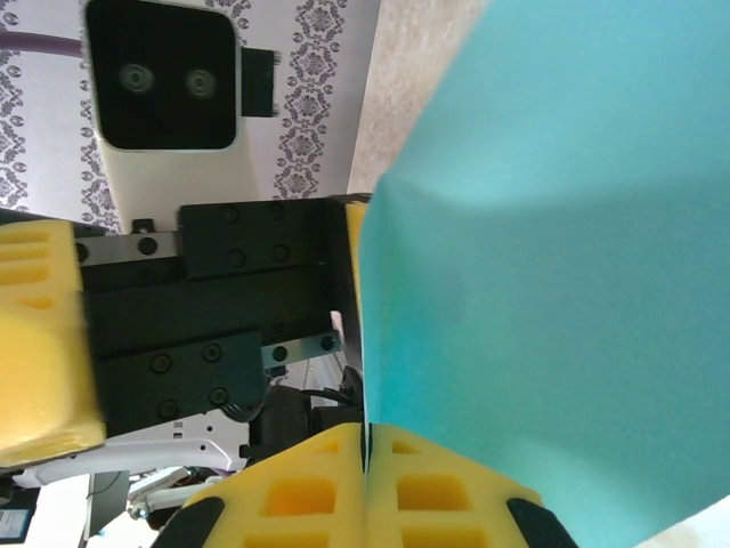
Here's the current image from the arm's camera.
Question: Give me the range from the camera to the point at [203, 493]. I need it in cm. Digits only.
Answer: 6.6

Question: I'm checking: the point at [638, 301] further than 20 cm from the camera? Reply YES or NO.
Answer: NO

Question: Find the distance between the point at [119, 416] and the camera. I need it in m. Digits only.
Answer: 0.134

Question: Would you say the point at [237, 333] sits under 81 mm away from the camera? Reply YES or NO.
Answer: NO

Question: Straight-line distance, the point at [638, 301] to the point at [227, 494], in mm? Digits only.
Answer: 153

